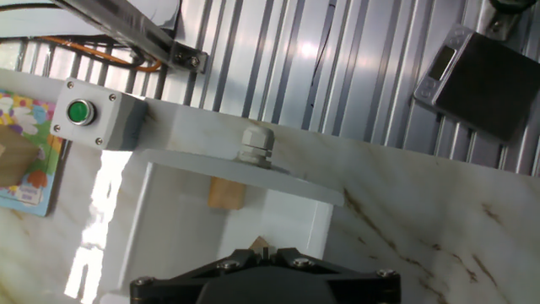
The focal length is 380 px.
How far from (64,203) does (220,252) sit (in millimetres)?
258

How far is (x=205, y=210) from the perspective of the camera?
0.39m

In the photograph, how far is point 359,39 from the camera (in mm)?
492

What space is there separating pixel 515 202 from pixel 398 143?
154 millimetres

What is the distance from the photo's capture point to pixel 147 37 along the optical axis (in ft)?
1.32

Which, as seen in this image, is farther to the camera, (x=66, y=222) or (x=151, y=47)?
(x=66, y=222)

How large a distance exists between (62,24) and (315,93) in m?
0.35

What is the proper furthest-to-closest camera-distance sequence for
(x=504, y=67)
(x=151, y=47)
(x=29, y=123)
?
(x=29, y=123) → (x=504, y=67) → (x=151, y=47)

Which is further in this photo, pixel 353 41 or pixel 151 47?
pixel 353 41

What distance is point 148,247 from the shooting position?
33.8cm

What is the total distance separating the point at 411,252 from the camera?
0.47 meters

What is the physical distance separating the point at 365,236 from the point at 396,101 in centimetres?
17.3

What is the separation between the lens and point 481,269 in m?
0.46

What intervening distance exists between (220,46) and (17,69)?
0.28 meters

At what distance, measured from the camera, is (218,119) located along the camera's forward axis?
496 millimetres

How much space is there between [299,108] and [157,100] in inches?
7.39

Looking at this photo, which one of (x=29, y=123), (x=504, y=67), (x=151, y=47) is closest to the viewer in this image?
(x=151, y=47)

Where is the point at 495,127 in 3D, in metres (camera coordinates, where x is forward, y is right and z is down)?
(0.458, 0.267, -0.026)

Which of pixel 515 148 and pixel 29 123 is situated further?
pixel 29 123

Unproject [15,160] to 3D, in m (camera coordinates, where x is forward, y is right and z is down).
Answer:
(0.471, -0.316, 0.015)

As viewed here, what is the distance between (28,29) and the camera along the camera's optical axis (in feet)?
1.67

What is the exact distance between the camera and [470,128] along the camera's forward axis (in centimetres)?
47.2

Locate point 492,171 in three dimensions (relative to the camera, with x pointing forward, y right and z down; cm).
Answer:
(46.7, 26.8, 2.7)
